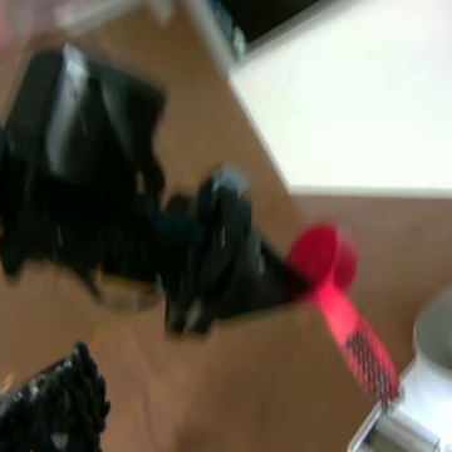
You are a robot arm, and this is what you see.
- Distance from the jaw tips to the red plastic scoop near x=323, y=259 along the approach axis? Answer in a sentence.
- The red plastic scoop near x=323, y=259 is 7.5 in ahead.
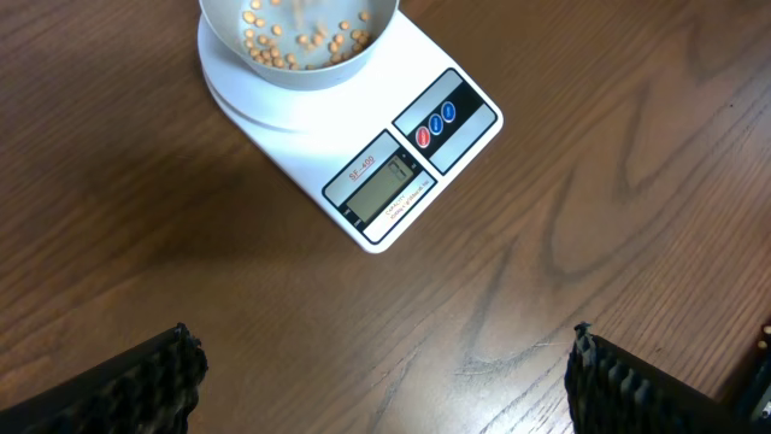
- Distance from the jaw tips to the scale near x=374, y=139 along the approach axis? Answer in a sentence.
- The scale near x=374, y=139 is 8.2 in ahead.
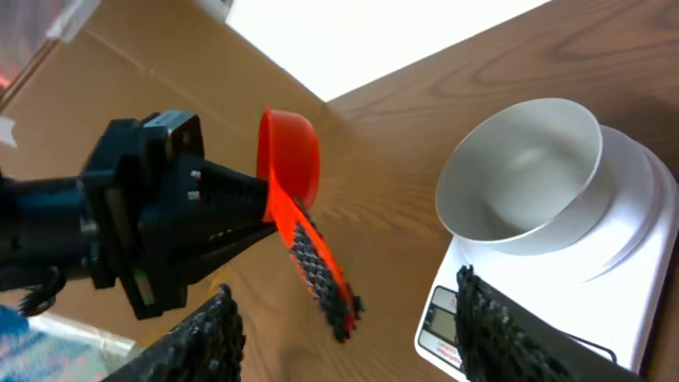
- Distance from the jaw tips to the scale near x=588, y=285 along the approach axis? Answer in a sentence.
- The scale near x=588, y=285 is 4.0 in ahead.
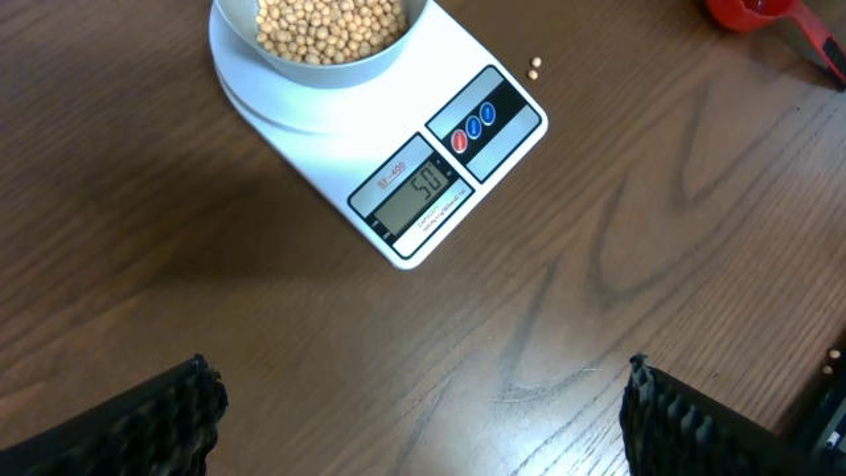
- Distance from the jaw tips to the scale near x=403, y=143 along the approach axis? Answer in a sentence.
- The scale near x=403, y=143 is 8.2 in ahead.
